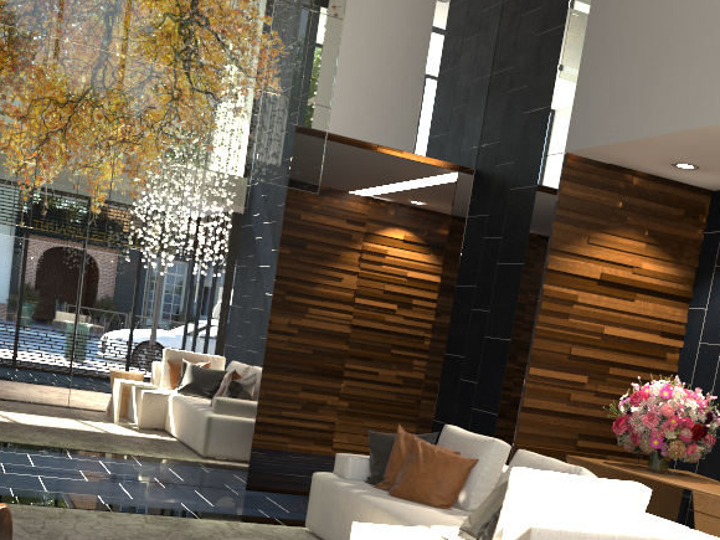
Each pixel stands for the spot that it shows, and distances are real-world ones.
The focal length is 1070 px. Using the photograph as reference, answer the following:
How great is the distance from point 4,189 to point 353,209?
5341 mm

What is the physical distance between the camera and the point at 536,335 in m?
7.68

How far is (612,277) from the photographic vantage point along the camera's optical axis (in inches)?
310

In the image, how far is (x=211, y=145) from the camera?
7.31 m

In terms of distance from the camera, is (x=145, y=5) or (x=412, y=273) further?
(x=412, y=273)

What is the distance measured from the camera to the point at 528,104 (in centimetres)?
839

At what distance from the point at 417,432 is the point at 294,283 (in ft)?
9.62

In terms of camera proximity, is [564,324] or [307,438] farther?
[307,438]

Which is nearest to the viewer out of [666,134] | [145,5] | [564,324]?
[666,134]

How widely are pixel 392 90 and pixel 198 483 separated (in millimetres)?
3386

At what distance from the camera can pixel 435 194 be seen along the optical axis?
35.5ft

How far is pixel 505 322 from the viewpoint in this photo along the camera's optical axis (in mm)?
8066

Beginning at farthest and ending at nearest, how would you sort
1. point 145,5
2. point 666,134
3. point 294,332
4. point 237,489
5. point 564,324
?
point 294,332, point 237,489, point 564,324, point 145,5, point 666,134

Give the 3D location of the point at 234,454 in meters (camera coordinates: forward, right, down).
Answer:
(8.28, -0.99, 1.42)

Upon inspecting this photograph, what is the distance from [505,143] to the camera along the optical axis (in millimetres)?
8603

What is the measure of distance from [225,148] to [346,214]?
4474mm

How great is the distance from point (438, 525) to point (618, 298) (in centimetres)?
310

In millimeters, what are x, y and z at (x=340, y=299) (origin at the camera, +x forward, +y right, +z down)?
(11713, -204, 330)

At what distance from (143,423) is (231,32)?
281 cm

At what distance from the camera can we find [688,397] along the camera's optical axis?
7048 millimetres

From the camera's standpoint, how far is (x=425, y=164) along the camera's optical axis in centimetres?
923

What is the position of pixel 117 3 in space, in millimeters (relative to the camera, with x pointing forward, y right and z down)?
(7116, -1471, -1571)

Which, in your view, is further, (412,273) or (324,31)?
(412,273)
